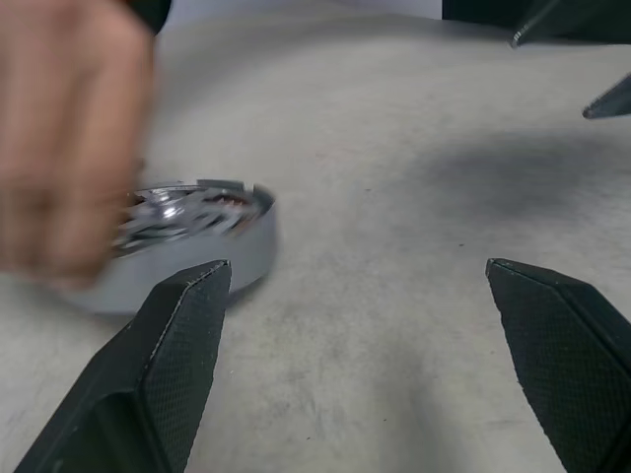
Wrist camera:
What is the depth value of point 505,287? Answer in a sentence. Its depth is about 9 cm.
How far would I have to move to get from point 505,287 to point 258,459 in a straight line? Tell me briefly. Just about 9 cm.
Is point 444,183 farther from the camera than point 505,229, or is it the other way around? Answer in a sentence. Point 444,183 is deeper.
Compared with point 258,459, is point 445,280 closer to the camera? No.
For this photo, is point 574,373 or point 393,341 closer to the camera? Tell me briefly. Should be point 574,373.
